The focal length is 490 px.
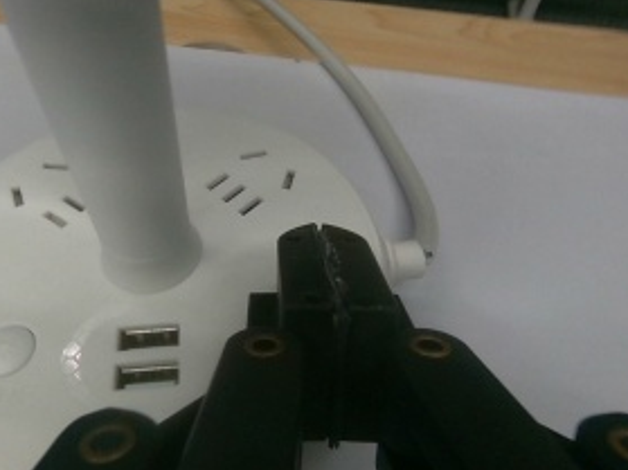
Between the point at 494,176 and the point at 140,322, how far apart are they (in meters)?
0.144

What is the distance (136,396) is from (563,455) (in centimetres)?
7.8

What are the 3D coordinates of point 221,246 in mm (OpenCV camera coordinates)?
(-24, 3, 123)

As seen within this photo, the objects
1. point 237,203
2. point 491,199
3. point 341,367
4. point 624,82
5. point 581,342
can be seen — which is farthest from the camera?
point 624,82

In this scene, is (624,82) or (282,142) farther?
(624,82)

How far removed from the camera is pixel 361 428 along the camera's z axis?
0.079 meters

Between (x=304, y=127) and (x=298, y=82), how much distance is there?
0.031 meters

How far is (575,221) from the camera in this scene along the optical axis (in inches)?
7.21

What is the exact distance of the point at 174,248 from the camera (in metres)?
0.109

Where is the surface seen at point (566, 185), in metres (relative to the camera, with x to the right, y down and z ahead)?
(0.095, -0.019, 0.194)

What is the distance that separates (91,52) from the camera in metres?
0.068

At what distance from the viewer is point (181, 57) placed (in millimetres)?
225

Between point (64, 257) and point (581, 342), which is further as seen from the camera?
point (581, 342)

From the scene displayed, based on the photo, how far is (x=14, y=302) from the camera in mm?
108

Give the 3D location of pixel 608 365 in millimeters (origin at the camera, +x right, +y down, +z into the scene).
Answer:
(85, 38, 148)

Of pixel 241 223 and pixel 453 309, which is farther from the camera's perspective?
pixel 453 309

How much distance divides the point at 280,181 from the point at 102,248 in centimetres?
5.3

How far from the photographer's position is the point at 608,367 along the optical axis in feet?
0.485

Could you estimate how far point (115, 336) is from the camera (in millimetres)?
105

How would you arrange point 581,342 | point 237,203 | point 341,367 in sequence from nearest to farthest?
point 341,367
point 237,203
point 581,342

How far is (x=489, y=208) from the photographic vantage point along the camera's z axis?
0.601 feet

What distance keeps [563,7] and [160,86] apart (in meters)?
2.034
